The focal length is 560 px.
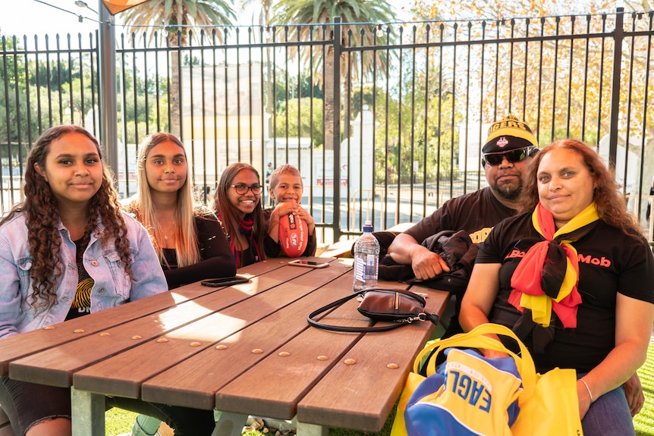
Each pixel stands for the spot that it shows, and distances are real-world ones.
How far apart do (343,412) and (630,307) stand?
142cm

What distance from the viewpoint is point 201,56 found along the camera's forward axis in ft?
20.6

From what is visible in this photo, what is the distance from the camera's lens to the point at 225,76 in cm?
661

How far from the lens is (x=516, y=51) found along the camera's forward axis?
46.1 ft

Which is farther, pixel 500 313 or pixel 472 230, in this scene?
pixel 472 230

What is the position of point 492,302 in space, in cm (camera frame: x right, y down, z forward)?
(76, 39, 257)

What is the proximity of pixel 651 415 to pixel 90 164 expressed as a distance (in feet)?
11.7

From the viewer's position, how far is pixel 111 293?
254cm

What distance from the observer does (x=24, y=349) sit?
179 centimetres

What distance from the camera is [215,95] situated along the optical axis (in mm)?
6828

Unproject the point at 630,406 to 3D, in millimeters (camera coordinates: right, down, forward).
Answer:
(1272, 790, 2330)

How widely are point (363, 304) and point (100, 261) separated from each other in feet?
4.08

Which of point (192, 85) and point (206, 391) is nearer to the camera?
point (206, 391)

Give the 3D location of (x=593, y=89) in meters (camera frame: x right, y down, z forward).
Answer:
(6.40, -3.09, 13.31)

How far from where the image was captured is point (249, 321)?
2174 millimetres

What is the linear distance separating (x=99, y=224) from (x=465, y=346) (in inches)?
69.4

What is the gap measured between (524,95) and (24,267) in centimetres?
494

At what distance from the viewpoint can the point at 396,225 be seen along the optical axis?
5.29 metres

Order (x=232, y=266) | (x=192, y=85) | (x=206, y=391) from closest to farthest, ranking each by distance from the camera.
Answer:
(x=206, y=391) → (x=232, y=266) → (x=192, y=85)

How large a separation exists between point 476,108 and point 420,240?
1381cm

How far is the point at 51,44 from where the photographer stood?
664 centimetres

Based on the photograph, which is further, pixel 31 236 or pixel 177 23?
pixel 177 23

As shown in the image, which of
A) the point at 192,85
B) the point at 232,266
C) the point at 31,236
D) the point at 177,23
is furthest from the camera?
the point at 177,23
